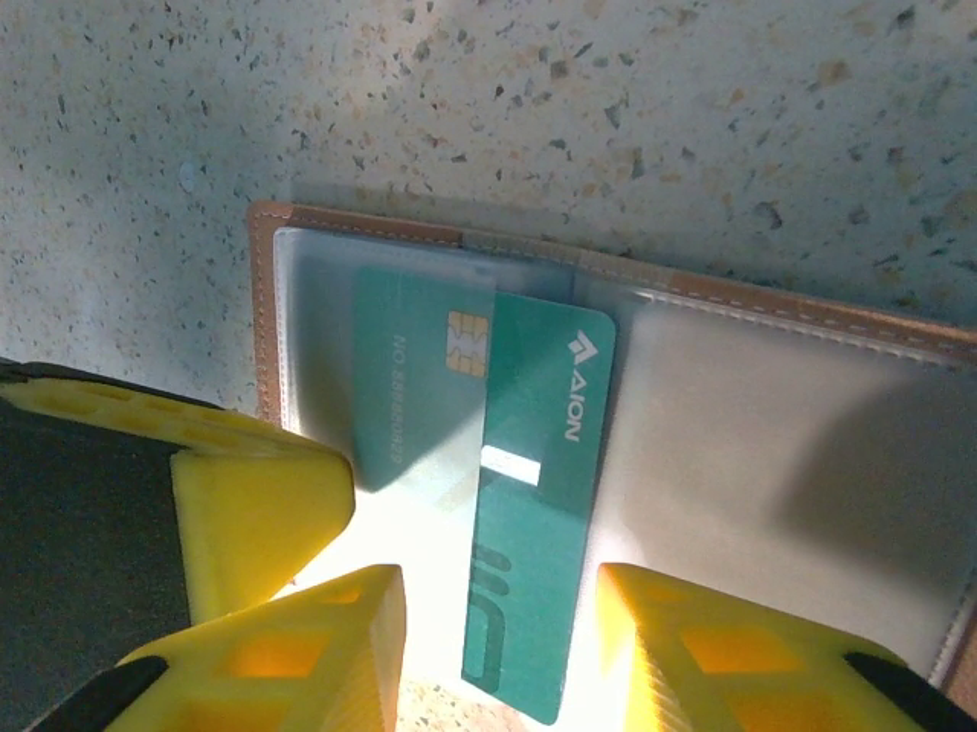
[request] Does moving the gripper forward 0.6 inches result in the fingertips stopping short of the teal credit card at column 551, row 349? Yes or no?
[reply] Yes.
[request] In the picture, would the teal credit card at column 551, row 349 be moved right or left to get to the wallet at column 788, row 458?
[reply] right
